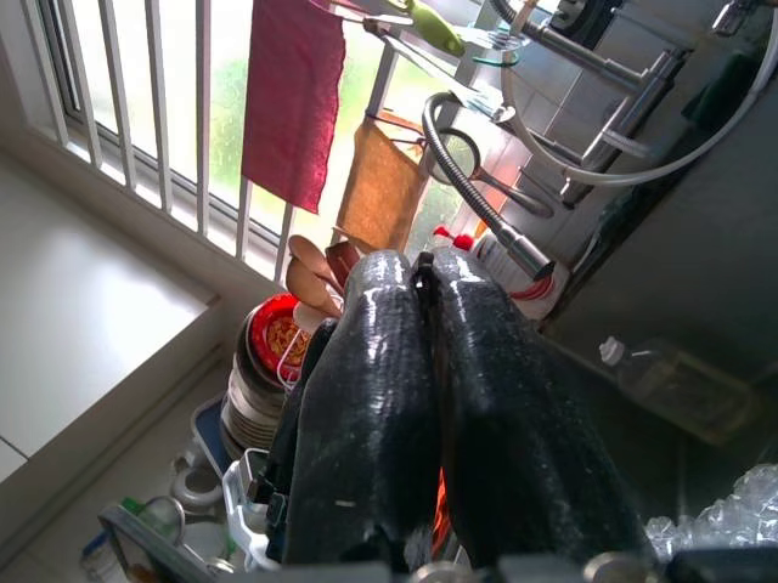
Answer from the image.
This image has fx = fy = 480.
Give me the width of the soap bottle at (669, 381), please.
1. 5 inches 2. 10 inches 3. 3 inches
3
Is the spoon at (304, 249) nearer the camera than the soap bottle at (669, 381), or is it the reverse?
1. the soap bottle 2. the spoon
1
